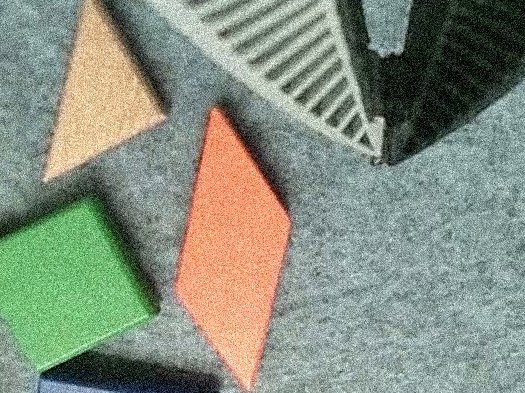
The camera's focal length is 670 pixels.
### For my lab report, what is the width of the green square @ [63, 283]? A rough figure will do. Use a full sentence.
To fit around the green square @ [63, 283], the fingers should spread 4 cm.

